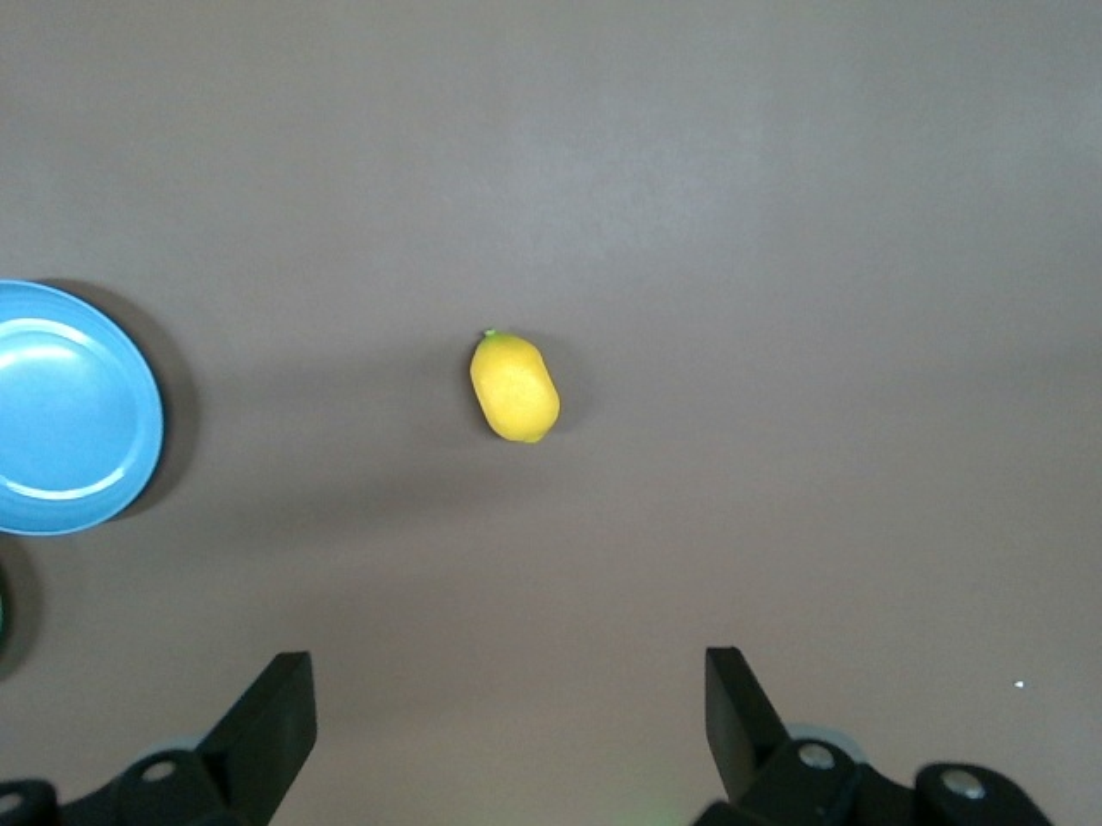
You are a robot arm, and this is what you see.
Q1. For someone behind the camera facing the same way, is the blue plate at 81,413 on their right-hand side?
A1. No.

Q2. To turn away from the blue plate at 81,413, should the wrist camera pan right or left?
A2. Right.

